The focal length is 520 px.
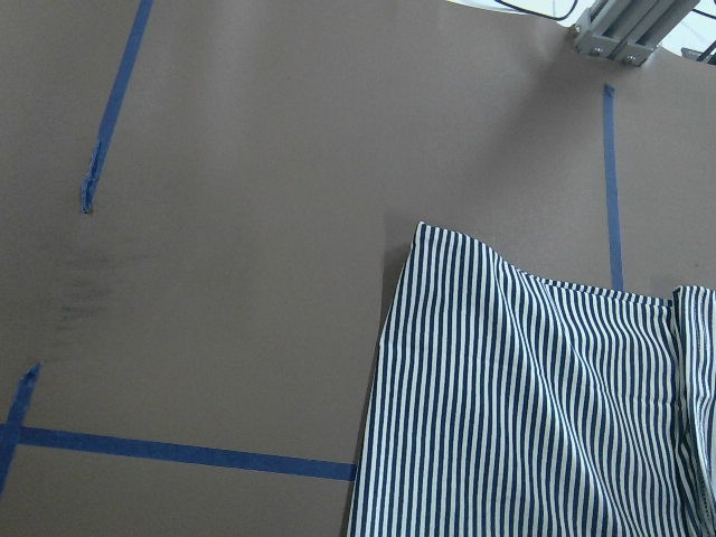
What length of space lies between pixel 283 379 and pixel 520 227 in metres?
0.216

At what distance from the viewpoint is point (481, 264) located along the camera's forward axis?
38.0cm

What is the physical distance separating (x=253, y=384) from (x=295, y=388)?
0.027 metres

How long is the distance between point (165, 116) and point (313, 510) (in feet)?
0.960

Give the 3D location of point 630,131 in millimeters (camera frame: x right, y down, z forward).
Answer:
(238, -123, 455)

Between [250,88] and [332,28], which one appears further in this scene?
[332,28]

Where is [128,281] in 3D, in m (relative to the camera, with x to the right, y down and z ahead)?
(-0.152, 0.006, 0.343)

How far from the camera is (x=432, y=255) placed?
14.92 inches

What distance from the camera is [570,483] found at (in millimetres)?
346

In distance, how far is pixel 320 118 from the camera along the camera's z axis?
40.6 centimetres

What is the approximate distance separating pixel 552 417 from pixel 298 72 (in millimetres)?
322

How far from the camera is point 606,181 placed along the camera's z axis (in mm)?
434

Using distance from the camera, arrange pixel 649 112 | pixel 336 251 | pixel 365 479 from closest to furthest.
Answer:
pixel 365 479, pixel 336 251, pixel 649 112

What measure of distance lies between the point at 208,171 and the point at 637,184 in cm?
34.9

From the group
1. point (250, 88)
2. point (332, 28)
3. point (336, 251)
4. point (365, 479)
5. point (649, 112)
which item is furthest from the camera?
point (649, 112)

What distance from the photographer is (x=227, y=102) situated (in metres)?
0.396

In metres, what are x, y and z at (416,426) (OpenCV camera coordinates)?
(0.038, 0.103, 0.344)

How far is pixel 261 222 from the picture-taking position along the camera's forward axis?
0.371 meters

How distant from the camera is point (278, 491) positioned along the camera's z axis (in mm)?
319

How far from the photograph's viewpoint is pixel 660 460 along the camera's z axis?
364 millimetres

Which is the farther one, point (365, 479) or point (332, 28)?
point (332, 28)

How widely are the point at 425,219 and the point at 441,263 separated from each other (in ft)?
0.127

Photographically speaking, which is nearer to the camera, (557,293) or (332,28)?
(557,293)
